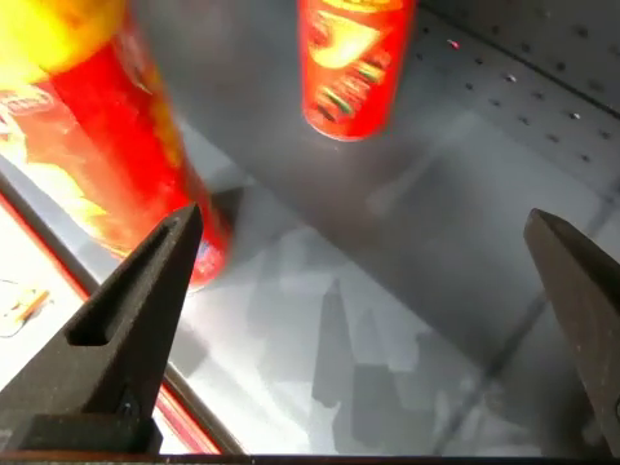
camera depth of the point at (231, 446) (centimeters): 23
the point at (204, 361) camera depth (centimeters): 25
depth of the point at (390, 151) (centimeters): 32
